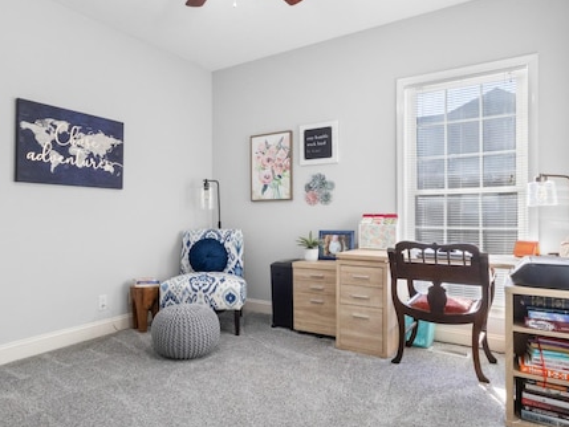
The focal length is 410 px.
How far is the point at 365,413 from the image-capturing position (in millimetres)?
2208

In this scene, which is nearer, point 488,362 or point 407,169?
point 488,362

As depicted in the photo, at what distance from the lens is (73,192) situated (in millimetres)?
3186

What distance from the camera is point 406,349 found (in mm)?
3289

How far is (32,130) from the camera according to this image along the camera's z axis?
2860mm

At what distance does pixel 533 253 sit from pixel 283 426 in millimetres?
2147

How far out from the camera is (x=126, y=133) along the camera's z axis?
12.0 feet

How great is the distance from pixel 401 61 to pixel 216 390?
9.92ft

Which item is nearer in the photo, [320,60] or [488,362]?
[488,362]

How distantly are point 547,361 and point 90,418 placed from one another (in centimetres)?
230

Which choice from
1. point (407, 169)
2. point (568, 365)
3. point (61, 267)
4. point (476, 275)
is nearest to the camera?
point (568, 365)

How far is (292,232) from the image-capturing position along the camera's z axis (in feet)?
13.7

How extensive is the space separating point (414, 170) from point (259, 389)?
89.4 inches

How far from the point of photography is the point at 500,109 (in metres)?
3.32

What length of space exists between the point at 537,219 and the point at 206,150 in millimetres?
3207

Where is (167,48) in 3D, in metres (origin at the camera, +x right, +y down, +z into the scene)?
(-1.18, -1.67, 3.99)

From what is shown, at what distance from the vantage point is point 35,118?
2.87 meters

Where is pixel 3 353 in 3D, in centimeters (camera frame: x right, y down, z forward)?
(-196, 97, 270)

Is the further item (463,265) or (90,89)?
(90,89)

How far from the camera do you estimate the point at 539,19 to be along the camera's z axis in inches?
122

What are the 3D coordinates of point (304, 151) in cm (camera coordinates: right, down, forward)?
(19, -62, 408)

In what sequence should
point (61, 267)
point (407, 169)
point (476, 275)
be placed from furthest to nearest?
point (407, 169) > point (61, 267) > point (476, 275)

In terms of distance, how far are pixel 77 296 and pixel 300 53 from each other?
3.08 m
